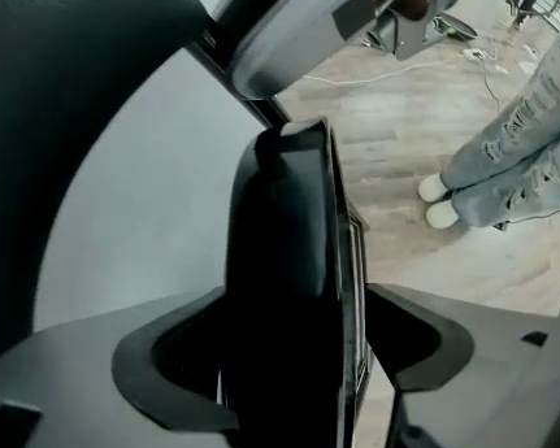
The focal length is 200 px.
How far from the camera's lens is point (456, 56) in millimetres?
815

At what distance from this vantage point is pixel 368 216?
775 millimetres

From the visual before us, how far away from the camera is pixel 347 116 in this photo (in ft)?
2.846

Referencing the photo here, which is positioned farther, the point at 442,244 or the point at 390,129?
the point at 390,129

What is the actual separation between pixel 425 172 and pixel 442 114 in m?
0.427

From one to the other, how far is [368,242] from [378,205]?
0.164 meters

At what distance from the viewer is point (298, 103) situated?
0.934m

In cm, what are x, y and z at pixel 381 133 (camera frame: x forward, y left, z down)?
(82.0, -49.9, -44.0)

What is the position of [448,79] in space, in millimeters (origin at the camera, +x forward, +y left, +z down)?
(799, -1110, -917)

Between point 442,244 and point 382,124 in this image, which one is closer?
point 442,244

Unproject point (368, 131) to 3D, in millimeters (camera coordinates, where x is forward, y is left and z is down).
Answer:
(834, -434, -448)

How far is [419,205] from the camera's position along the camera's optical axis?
73.3 centimetres

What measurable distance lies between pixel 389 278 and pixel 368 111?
0.827 m

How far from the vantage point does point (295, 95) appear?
3.107 ft

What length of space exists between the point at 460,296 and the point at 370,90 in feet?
3.758

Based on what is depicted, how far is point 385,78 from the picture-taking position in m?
0.873

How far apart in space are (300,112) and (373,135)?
40.0 cm

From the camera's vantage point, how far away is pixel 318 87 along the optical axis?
0.931 meters

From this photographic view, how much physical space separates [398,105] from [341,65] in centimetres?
45.8

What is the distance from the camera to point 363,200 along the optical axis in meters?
0.787
